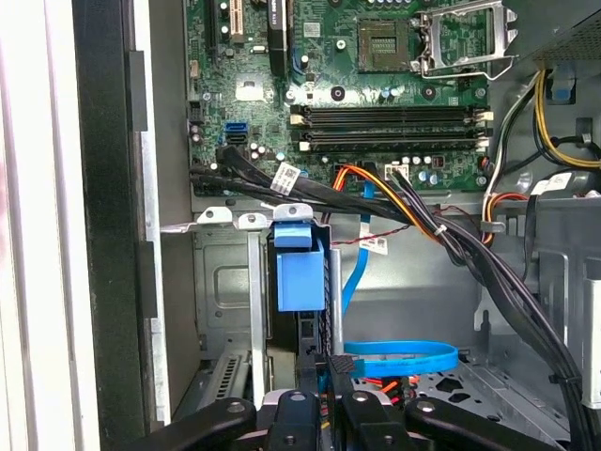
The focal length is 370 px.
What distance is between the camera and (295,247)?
16.7 cm

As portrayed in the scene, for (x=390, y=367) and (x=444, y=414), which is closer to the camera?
(x=444, y=414)

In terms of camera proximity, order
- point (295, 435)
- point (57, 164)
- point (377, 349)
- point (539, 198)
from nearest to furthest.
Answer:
1. point (295, 435)
2. point (377, 349)
3. point (539, 198)
4. point (57, 164)

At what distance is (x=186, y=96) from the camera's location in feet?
0.96

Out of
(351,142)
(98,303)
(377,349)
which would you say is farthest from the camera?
(351,142)

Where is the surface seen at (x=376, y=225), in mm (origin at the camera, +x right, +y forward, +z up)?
(56, 271, 3)

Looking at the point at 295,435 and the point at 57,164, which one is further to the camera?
the point at 57,164

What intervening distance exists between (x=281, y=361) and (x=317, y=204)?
10.9 centimetres

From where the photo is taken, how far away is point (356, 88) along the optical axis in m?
0.30

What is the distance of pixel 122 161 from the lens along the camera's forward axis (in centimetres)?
14.4

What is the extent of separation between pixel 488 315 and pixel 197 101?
10.75 inches

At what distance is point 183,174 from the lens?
10.93 inches

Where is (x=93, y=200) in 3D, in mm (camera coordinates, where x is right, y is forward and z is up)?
(-80, 144, 11)

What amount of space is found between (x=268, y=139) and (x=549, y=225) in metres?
0.21

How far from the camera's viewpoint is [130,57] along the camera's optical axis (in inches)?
5.74

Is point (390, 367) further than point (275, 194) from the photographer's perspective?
No

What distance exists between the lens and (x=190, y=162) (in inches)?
11.62

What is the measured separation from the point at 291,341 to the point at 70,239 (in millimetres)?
243

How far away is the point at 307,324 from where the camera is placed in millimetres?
171

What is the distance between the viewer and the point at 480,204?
1.029ft

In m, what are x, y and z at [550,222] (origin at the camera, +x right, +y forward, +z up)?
(0.163, 0.239, 0.005)

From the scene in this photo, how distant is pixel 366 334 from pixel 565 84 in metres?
0.28

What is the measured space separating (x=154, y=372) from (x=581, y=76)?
0.39 metres
